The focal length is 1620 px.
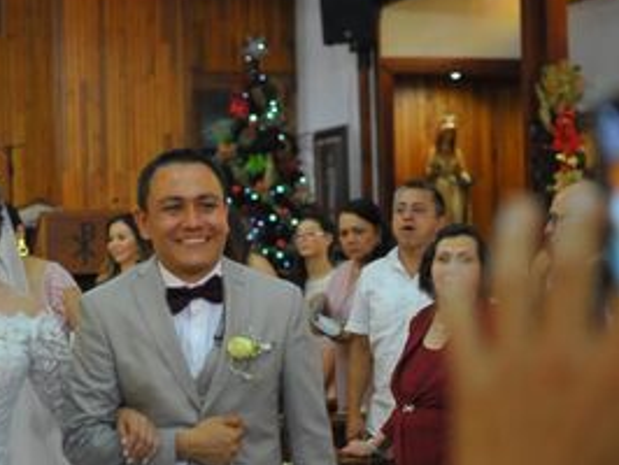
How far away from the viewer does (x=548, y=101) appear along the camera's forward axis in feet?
41.9

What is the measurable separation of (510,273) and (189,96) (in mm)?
18271

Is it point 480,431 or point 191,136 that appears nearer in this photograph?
point 480,431

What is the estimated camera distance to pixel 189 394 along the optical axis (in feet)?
13.0

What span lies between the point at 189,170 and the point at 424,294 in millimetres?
2850

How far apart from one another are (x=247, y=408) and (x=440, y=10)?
13.5 m

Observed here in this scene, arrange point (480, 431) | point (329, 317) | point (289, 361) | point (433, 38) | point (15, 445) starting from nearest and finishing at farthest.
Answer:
point (480, 431) < point (289, 361) < point (15, 445) < point (329, 317) < point (433, 38)

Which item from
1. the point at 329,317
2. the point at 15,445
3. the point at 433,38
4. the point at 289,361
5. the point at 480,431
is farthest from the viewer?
the point at 433,38

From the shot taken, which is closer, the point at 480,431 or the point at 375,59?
the point at 480,431

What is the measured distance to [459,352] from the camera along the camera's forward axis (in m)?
0.80

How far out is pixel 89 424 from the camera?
156 inches

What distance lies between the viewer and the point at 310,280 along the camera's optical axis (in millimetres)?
10289

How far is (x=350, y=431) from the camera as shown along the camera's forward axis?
746 centimetres

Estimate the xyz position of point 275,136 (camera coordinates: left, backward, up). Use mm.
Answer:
(326, -15605, 923)

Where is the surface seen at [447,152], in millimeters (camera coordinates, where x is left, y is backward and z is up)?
(-1390, -16534, 806)

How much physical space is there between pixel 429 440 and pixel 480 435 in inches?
179

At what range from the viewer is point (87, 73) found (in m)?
18.6

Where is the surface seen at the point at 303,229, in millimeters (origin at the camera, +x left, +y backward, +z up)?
(38, -10354, 21)

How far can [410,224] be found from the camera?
737 cm

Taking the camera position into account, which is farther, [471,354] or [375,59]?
[375,59]

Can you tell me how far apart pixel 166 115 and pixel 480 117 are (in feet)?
12.0

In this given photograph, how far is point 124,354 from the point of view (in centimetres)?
400

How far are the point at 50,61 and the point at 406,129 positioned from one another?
426cm
